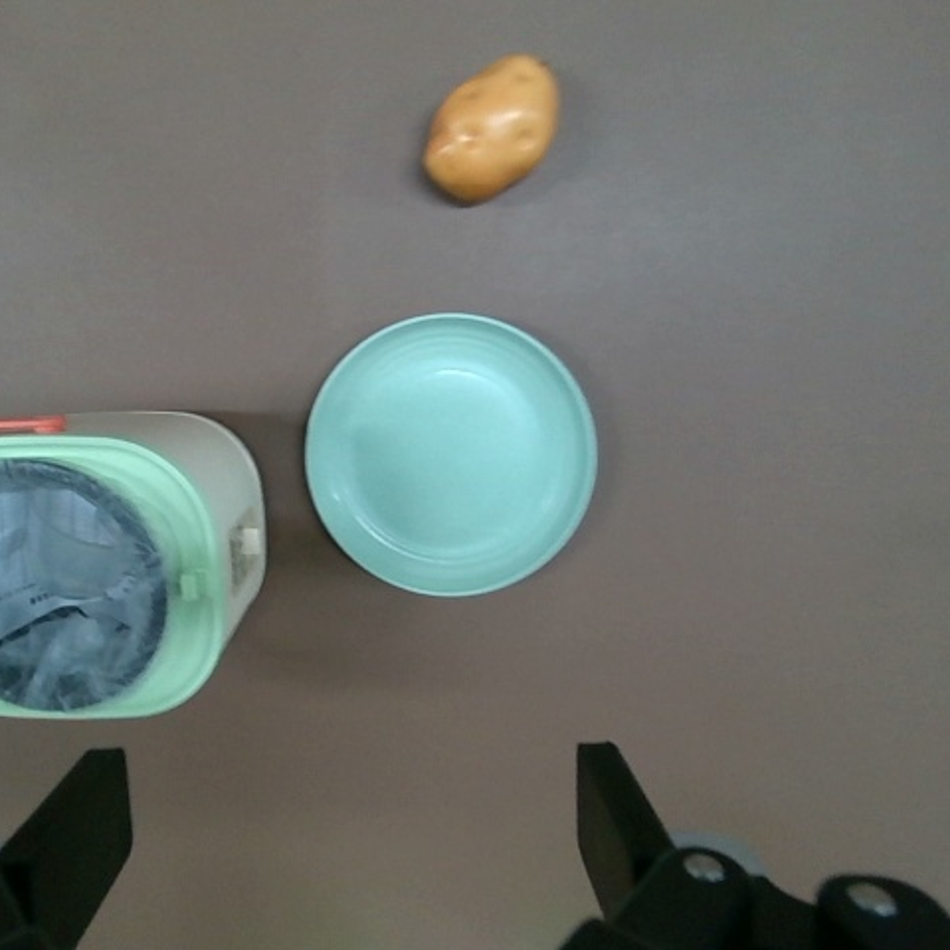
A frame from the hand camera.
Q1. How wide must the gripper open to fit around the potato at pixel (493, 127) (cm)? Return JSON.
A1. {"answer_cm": 6.4}

